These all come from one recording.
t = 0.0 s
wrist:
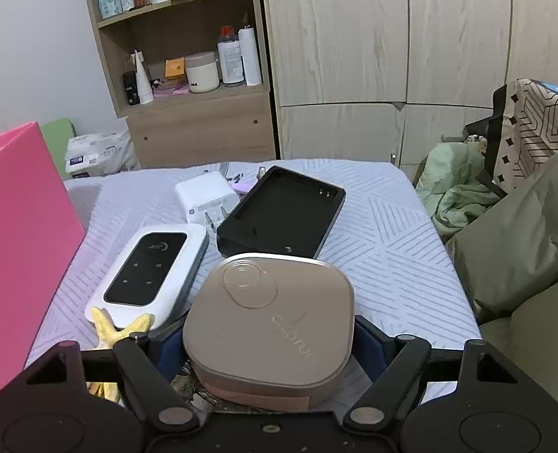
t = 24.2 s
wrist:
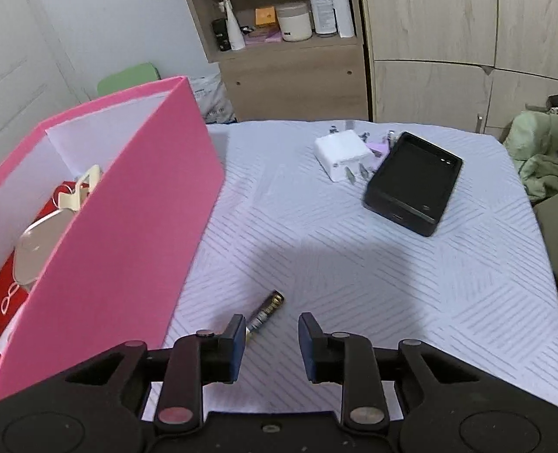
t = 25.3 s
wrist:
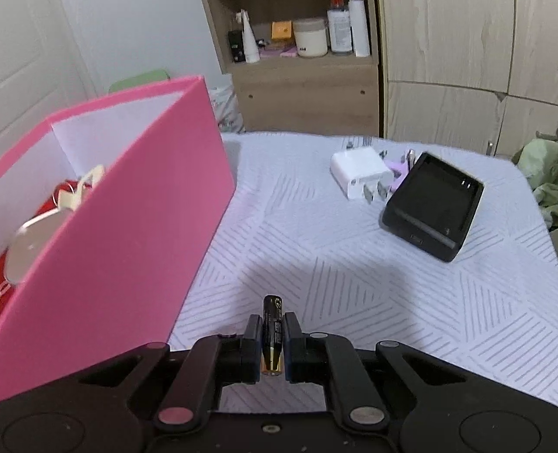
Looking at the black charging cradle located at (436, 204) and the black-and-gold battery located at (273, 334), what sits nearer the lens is the black-and-gold battery.
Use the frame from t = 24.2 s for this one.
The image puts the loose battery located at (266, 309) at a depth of 20.5 cm.
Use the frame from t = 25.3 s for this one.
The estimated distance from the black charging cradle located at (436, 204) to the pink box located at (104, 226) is 22.0 cm.
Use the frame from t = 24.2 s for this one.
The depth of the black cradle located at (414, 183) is 23.9 cm.
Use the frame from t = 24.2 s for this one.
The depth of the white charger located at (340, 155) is 27.7 cm.
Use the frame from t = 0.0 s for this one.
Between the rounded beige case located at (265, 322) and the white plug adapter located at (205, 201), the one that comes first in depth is the rounded beige case.
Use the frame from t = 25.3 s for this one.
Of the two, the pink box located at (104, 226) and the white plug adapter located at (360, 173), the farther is the white plug adapter.
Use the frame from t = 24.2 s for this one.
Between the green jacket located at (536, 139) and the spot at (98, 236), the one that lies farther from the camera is the green jacket located at (536, 139).
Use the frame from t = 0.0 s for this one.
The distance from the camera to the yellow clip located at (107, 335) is 14.8 cm.
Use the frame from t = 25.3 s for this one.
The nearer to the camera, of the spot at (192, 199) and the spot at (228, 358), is the spot at (228, 358).
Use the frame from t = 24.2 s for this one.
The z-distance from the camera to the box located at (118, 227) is 16.4 cm.
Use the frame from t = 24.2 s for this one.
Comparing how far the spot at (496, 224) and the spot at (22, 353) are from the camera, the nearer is the spot at (22, 353).
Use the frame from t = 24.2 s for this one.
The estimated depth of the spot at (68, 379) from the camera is 6.1 cm.
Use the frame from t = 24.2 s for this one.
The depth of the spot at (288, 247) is 24.5 cm.
